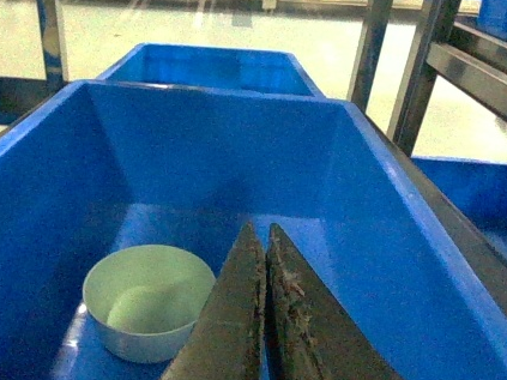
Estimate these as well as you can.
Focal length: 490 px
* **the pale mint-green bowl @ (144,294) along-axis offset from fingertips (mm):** 265
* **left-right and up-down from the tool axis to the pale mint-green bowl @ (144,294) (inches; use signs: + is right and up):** -3.3, -12.6
